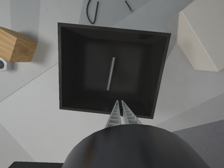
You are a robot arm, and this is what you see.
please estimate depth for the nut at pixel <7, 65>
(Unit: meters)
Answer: around 0.23 m
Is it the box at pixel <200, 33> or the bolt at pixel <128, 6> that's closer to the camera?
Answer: the box
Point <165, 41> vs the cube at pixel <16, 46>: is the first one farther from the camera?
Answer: nope
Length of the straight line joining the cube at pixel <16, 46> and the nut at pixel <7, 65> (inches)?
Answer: around 3 in
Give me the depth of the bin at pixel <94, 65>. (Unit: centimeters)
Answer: around 23 cm
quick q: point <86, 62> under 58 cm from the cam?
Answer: yep
